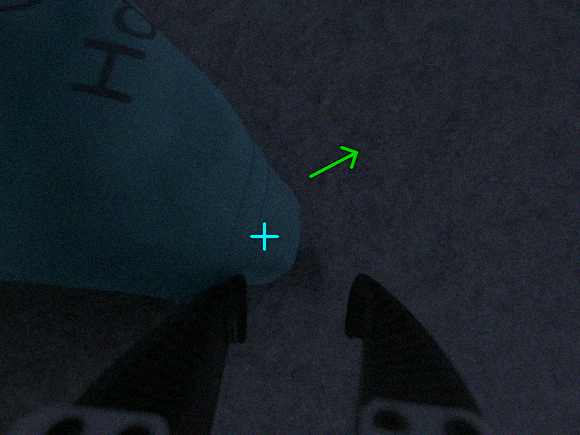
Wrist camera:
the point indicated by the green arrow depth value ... 14.4 cm
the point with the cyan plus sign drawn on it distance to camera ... 12.5 cm
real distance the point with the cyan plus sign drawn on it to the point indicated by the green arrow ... 4.6 cm
